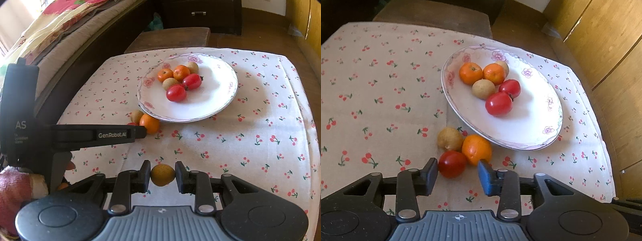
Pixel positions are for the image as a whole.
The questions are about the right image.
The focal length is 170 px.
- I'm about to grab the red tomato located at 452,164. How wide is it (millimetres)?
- 27 mm.
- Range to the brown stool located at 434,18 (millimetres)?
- 343 mm.
